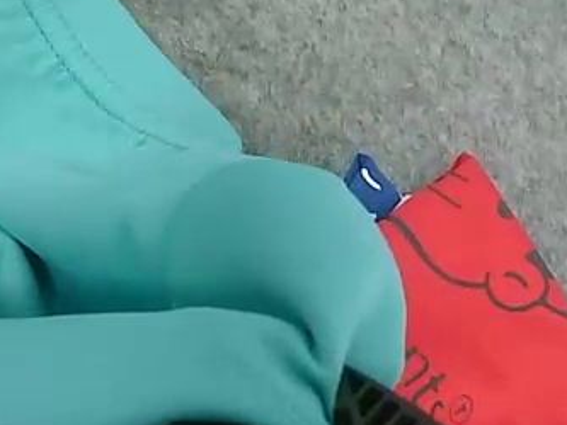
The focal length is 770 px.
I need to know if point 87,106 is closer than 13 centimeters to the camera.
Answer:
Nope
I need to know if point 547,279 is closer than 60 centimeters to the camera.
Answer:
Yep
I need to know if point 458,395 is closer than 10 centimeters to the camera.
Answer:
Nope
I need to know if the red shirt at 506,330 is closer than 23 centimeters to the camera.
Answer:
Nope
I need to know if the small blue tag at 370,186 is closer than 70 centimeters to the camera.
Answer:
Yep
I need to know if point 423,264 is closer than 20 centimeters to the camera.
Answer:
Nope
